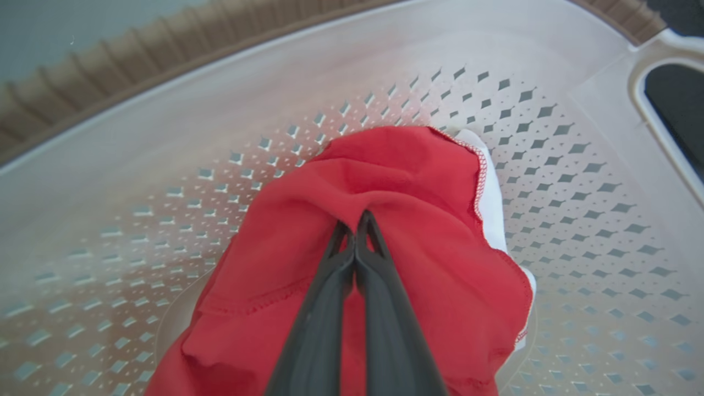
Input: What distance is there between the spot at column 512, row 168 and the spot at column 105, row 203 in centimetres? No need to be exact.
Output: 20 cm
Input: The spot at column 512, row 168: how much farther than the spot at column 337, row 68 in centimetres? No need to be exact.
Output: 7 cm
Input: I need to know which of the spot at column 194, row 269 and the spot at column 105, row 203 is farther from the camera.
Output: the spot at column 194, row 269
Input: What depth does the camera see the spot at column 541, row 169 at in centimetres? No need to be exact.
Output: 15 cm
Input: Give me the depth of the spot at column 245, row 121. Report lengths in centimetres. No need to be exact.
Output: 10 cm
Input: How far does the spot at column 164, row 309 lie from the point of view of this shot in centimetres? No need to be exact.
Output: 16 cm
